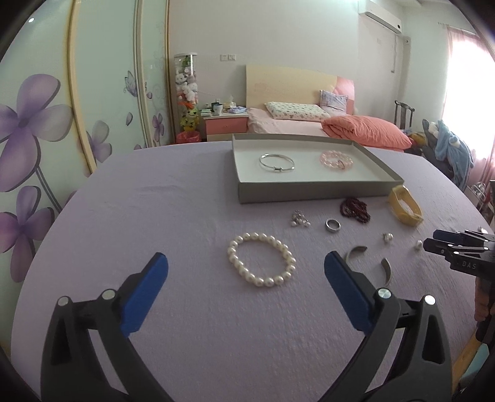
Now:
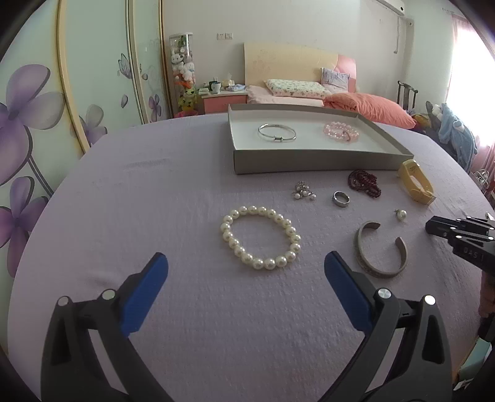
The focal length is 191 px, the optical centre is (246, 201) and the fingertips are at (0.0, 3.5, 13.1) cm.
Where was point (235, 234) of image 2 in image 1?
[240, 256]
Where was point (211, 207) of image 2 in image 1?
[219, 232]
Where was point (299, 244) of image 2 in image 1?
[294, 265]
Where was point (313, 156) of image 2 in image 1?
[308, 187]
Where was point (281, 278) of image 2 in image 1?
[279, 293]
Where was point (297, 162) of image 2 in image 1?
[294, 193]
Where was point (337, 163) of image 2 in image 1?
[331, 192]
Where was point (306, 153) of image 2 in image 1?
[302, 186]
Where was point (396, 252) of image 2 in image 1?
[382, 271]
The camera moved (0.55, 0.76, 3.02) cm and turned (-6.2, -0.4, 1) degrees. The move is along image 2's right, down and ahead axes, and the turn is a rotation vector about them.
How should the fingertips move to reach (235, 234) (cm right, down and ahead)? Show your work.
In image 1: (240, 256)
Lens distortion: small
Corrected for the turn = (240, 256) rotated by (6.2, 0.4, -1) degrees = (242, 234)
Shift in x = 242 − 235 = 7 px, too small to triangulate
Depth ≈ 17.3 cm
Right of the camera = (x − centre x) × depth / focal length = (235 − 246) × 17.3 / 191 = -1.0 cm
Down from the camera = (y − centre y) × depth / focal length = (234 − 201) × 17.3 / 191 = 3.0 cm
Offset = (right, down, depth) − fingertips = (-1.0, 3.0, 17.3) − (0.0, 3.5, 13.1) = (-1.0, -0.5, 4.2) cm
Between the fingers? no
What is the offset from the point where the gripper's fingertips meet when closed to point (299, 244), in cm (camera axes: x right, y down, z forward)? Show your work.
In image 1: (294, 265)
Lens distortion: small
Corrected for the turn = (294, 265) rotated by (6.2, 0.4, -1) degrees = (295, 242)
Shift in x = 295 − 299 = -4 px, too small to triangulate
Depth ≈ 15.7 cm
Right of the camera ≈ 4.5 cm
Down from the camera ≈ 3.7 cm
Offset = (right, down, depth) − fingertips = (4.5, 3.7, 15.7) − (0.0, 3.5, 13.1) = (4.5, 0.2, 2.6) cm
Between the fingers? no
